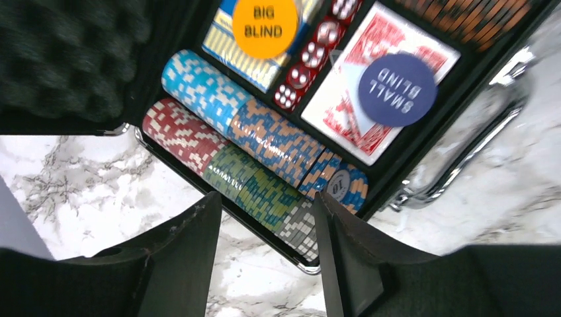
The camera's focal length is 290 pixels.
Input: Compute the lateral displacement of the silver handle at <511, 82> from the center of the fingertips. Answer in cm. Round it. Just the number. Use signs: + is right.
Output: 16
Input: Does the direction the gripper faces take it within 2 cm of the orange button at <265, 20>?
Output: No.
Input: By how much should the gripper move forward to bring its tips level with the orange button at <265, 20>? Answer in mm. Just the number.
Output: 120
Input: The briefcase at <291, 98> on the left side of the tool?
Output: No.
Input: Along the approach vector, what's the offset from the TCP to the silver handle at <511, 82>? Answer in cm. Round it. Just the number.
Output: 8
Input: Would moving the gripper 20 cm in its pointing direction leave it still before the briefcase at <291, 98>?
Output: No.
